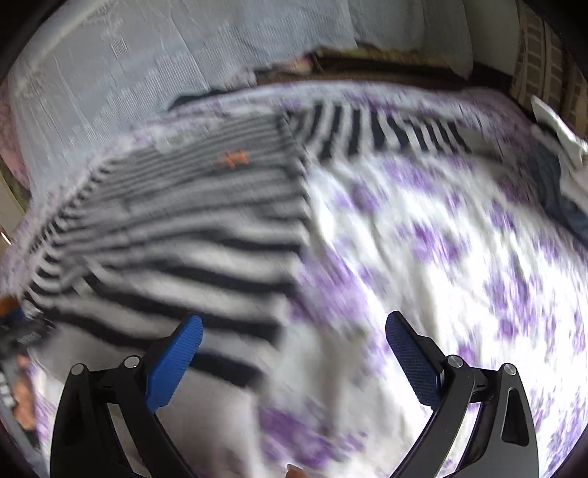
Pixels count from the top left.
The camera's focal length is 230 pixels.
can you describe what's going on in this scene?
a gripper with black fingers and blue pads is over a bed with a white and purple floral cover. a black and white striped top is lying on it, with one sleeve stretched out to the right. there's some pale fabric hanging at the back and more cloth at the right edge.

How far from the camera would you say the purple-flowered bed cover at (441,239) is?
That's 14.9 centimeters.

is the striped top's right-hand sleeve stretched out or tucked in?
stretched out

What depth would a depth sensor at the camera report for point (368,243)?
Close to 15.6 centimeters.

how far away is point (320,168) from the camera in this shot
Approximately 22.5 centimeters.

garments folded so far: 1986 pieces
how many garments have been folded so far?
1986 pieces have been folded so far.

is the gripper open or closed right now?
it's open

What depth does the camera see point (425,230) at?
15.6 centimeters or so.

